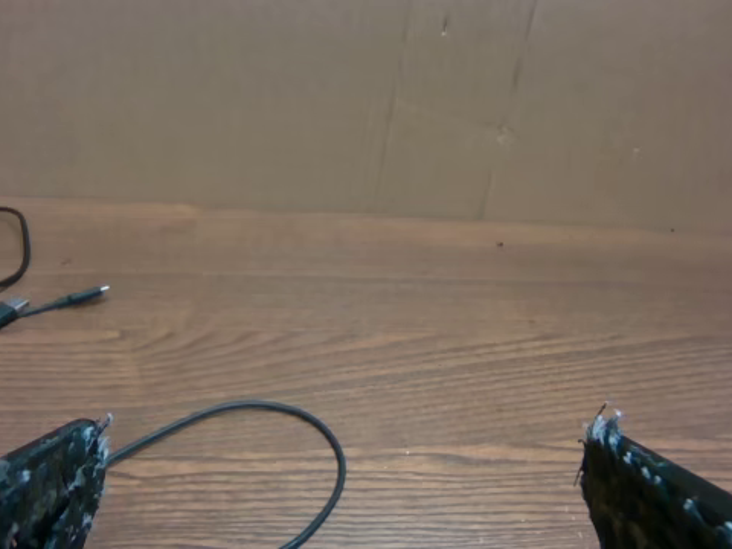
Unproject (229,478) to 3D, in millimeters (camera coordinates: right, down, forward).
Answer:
(-78, 116, 279)

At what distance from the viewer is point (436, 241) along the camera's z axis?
1.949ft

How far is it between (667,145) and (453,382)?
51.7cm

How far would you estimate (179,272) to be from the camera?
457mm

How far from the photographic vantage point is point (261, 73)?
0.540 metres

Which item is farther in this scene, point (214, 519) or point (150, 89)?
point (150, 89)

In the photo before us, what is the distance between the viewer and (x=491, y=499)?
0.291 m

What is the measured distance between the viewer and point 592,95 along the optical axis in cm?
62.1

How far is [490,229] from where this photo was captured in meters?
0.649

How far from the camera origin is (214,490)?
0.271 m

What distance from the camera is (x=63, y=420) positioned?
0.970 ft

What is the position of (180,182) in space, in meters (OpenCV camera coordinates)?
(-0.220, -0.109, 0.580)

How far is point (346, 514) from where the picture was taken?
0.270m

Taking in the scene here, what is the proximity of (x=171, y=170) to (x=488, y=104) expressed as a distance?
0.386 m

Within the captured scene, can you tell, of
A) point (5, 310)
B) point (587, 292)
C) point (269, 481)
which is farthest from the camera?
point (587, 292)

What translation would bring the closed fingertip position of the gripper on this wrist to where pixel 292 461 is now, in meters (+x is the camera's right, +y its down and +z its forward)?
(-0.040, 0.078, 0.199)

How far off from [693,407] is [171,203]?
55.8cm

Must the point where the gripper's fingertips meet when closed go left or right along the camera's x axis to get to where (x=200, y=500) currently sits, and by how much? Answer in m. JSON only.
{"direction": "left", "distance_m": 0.086}

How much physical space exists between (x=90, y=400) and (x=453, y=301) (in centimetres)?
31.5

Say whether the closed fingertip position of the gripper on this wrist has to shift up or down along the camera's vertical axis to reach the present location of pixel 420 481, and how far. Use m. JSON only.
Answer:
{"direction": "down", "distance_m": 0.089}

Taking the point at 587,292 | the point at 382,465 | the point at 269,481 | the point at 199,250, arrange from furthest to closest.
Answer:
the point at 587,292
the point at 199,250
the point at 382,465
the point at 269,481

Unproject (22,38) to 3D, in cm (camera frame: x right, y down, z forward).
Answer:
(-34.6, -23.7, 48.3)

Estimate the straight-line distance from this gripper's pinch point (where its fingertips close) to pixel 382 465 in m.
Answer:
0.223

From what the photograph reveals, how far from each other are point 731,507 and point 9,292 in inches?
18.78

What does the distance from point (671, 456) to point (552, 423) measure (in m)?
0.080

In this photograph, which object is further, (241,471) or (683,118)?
(683,118)
